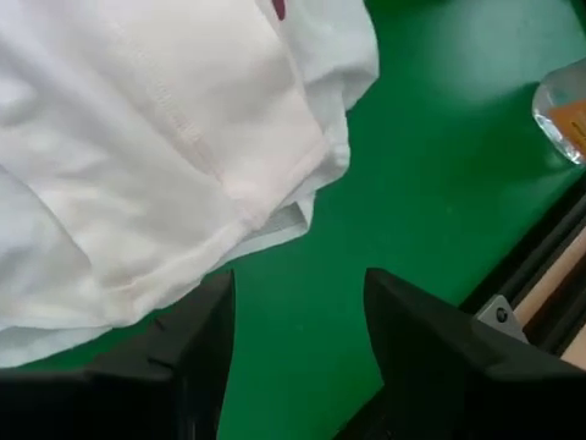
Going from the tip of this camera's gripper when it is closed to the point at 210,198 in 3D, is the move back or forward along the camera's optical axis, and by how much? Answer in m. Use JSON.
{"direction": "forward", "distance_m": 0.034}

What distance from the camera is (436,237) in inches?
10.65

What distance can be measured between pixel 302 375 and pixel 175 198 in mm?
131

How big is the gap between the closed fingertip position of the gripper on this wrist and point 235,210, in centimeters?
5.3

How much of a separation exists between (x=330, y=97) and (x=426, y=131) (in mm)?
119

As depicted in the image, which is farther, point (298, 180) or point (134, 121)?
point (298, 180)

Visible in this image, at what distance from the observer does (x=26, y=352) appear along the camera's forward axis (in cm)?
14.9

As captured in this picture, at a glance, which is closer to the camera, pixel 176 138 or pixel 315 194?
pixel 176 138

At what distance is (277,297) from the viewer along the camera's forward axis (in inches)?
8.49

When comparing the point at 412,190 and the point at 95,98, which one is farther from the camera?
the point at 412,190

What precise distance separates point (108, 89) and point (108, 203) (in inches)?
1.41

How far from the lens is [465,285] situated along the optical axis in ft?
0.911

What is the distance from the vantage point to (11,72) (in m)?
0.107

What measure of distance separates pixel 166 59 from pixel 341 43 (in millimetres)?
89

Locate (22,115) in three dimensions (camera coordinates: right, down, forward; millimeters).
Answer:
(-80, -31, 111)

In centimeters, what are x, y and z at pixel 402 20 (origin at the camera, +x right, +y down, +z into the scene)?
(7.4, -13.7, 27.6)

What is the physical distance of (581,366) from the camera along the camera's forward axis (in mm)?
322

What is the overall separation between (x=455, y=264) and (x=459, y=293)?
2.0 centimetres

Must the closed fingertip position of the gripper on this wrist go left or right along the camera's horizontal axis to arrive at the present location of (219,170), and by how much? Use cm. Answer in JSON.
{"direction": "left", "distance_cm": 3.0}

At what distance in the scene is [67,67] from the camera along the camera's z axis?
11.2 cm

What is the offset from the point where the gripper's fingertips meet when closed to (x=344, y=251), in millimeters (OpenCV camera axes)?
(27, 0, 128)

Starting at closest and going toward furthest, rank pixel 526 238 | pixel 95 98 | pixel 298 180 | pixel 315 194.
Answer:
pixel 95 98, pixel 298 180, pixel 315 194, pixel 526 238

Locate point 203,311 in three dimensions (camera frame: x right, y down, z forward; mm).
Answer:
(-17, 17, 75)

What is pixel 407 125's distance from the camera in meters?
0.268

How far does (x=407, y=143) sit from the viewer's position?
26.7 cm

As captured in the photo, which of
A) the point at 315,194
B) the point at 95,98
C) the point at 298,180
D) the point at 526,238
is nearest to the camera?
the point at 95,98

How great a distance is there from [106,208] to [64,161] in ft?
0.063
